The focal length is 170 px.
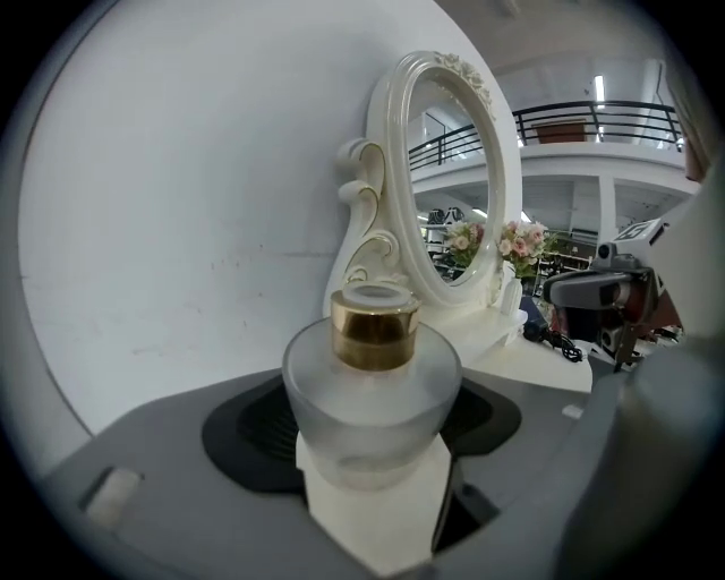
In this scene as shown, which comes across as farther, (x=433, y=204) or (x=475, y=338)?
(x=433, y=204)

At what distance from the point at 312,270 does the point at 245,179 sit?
15.8 cm

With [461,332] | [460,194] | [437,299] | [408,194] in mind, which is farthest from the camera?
[460,194]

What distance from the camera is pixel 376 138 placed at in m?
0.200

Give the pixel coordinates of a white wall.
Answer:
[170,205]

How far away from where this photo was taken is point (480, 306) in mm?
516

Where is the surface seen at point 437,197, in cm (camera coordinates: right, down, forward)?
(167.0, -208.7, 348.8)

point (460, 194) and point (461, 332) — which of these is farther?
point (460, 194)

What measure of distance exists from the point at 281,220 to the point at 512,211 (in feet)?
2.294

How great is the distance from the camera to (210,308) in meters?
0.188

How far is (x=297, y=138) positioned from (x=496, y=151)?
1.995ft

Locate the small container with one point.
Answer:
(372, 391)

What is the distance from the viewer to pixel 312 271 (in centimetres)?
25.4

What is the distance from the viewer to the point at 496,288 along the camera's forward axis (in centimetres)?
50.6

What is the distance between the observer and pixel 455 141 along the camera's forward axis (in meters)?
2.616

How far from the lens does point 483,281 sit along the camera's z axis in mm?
448

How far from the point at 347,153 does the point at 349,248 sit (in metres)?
0.131

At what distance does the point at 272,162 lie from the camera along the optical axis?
182 mm

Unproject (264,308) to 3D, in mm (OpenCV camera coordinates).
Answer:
(-148, 30, 230)
